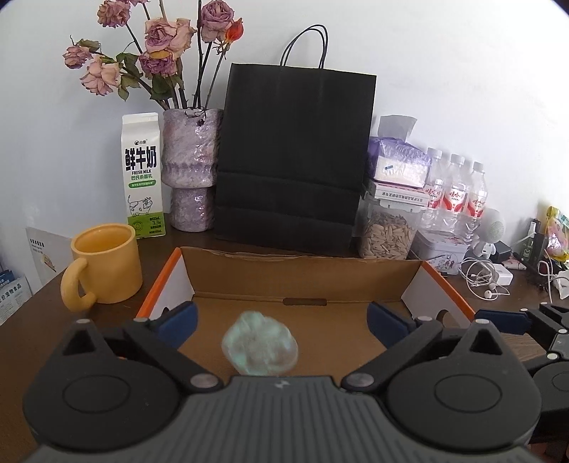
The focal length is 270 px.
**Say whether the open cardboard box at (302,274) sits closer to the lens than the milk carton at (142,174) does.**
Yes

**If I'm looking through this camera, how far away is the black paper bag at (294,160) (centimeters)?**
About 43.1 centimeters

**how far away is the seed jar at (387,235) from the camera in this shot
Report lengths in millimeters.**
About 448 millimeters

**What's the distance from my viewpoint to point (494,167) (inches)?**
About 18.5 inches

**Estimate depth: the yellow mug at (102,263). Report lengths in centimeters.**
About 26.0 centimeters

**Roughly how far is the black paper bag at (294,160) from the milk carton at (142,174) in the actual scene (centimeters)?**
About 26.8 centimeters

